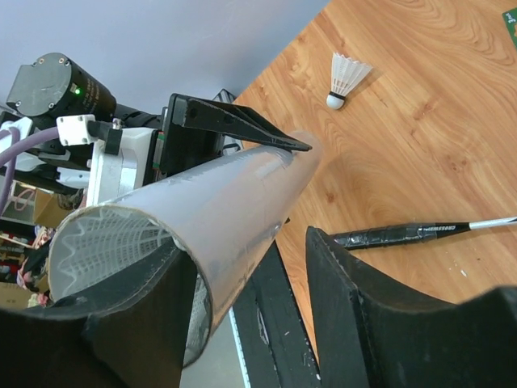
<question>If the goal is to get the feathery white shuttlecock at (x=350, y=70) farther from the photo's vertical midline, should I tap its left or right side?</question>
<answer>left</answer>
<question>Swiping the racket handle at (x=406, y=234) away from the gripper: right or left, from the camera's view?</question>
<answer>right</answer>
